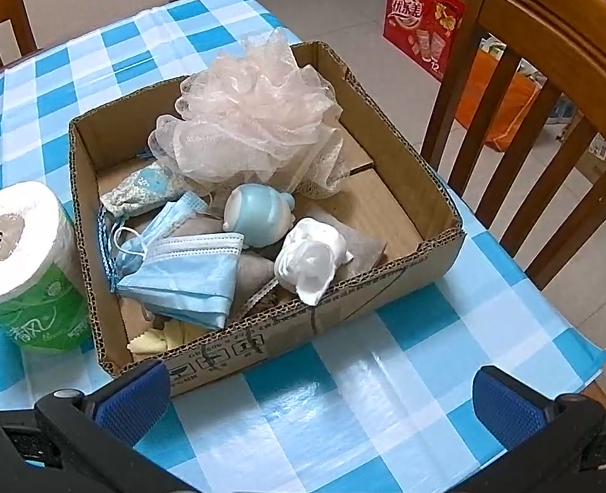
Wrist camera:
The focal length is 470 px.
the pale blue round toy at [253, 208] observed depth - 32.1 cm
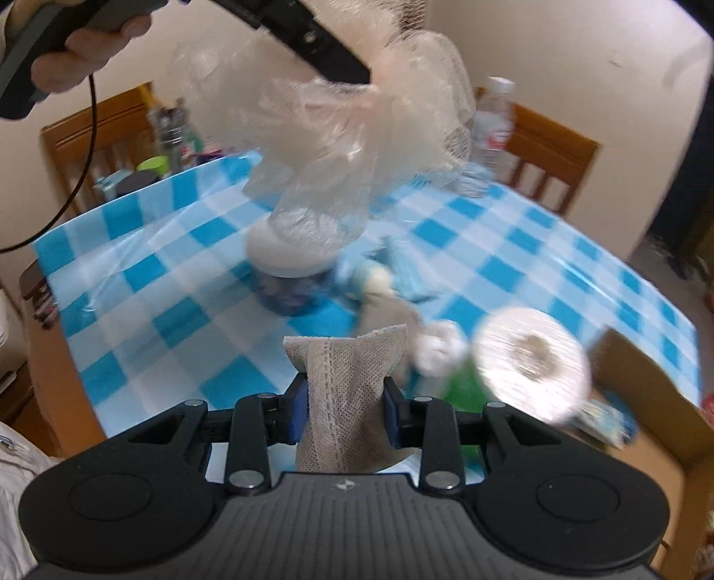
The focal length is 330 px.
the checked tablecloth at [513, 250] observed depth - 44.5 cm
